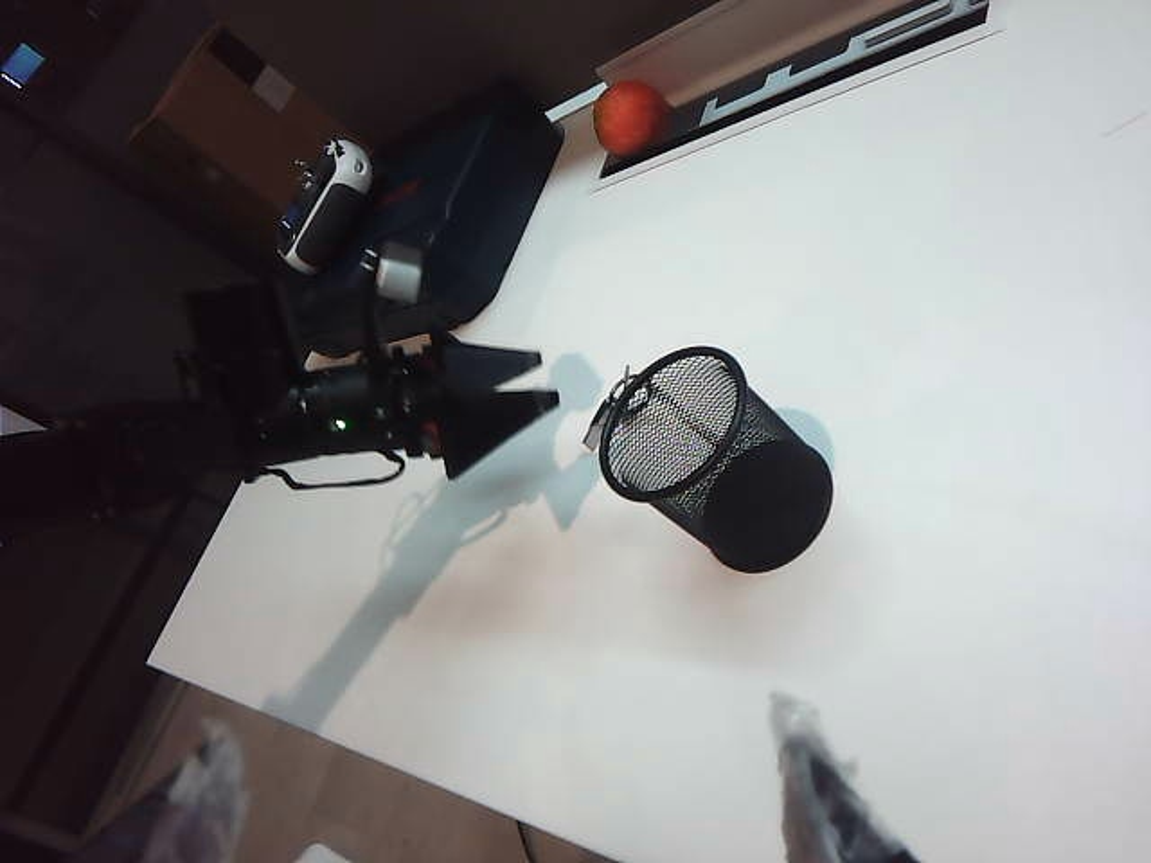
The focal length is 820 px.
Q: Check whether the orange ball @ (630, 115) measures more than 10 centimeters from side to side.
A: no
